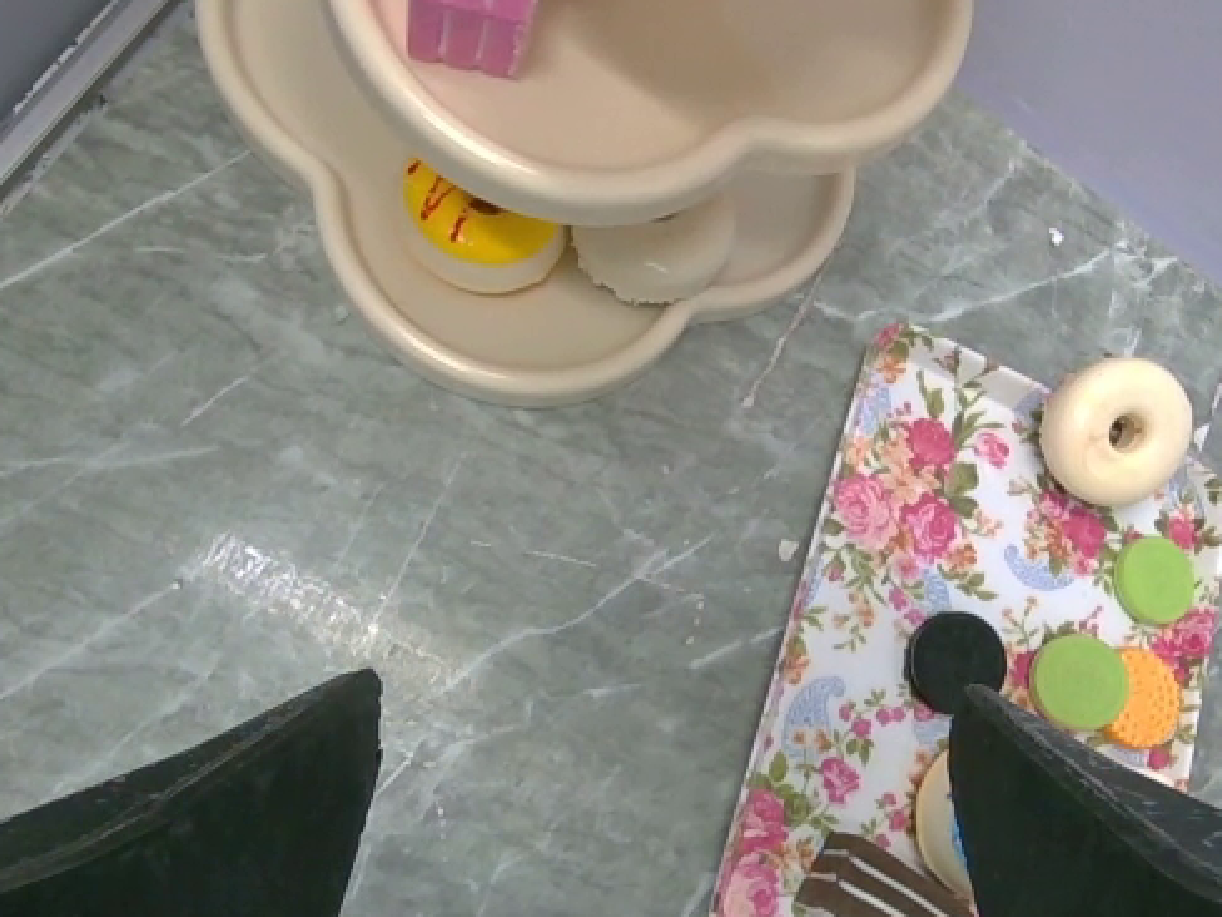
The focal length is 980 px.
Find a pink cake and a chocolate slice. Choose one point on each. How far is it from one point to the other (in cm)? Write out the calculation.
Pink cake: at (484, 16), depth ≈ 26.4 cm
Chocolate slice: at (885, 903), depth ≈ 38.8 cm
Offset in the image plane ≈ 31.0 cm
Depth offset = 38.8 − 26.4 = 12.4 cm
Total distance = √(offset in the image plane² + depth offset²) = √(31.0² + 12.4²) = 33.4 cm
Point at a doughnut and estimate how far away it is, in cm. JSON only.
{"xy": [1118, 429], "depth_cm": 47.1}
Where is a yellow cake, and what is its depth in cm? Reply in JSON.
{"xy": [482, 229], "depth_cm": 37.9}
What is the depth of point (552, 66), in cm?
29.3
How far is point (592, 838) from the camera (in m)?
0.39
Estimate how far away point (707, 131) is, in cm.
30.1
